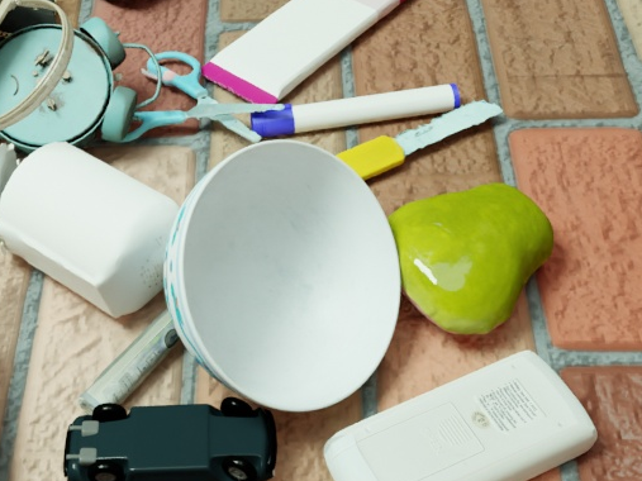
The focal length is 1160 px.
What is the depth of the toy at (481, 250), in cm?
68.1
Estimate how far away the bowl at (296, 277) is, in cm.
65.0
